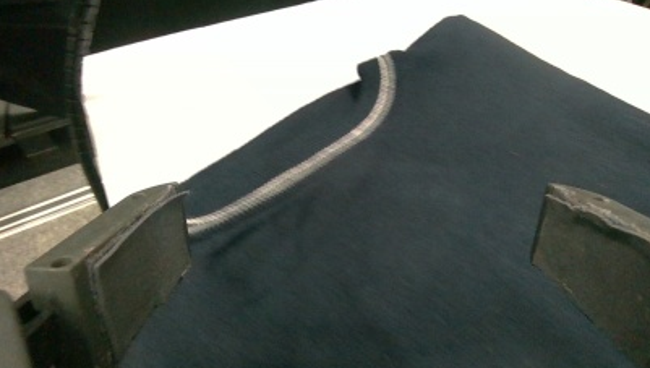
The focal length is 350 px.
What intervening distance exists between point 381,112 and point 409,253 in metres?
0.104

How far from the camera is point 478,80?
0.836 ft

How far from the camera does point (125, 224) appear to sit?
70 mm

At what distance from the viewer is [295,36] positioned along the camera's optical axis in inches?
12.91

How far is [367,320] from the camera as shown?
0.143 m

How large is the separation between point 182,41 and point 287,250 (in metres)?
0.254

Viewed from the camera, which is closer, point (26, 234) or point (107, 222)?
point (107, 222)

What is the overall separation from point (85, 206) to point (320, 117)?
1.084 m

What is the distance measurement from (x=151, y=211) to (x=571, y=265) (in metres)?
0.094

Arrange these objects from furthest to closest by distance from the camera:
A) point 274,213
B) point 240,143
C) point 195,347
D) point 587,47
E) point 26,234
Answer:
point 26,234 → point 587,47 → point 240,143 → point 274,213 → point 195,347

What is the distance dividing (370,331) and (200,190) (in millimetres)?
114

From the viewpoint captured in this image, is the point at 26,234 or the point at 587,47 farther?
the point at 26,234

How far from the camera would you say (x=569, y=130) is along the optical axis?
22.1cm

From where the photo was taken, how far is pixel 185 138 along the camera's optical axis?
236 millimetres

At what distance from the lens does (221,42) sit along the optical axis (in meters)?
0.322

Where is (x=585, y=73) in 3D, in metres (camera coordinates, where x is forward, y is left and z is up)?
(0.278, -0.210, 0.089)

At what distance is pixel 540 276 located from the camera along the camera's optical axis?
15.4 cm

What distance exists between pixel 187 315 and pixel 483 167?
0.170 metres

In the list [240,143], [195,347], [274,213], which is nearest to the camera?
[195,347]

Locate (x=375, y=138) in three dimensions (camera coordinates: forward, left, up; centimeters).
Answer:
(21.6, -3.1, 2.8)

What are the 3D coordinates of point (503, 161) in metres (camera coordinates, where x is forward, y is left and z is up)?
(0.204, -0.105, 0.013)

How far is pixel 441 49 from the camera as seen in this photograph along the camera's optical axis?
0.268 meters

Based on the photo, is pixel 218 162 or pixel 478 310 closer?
pixel 478 310
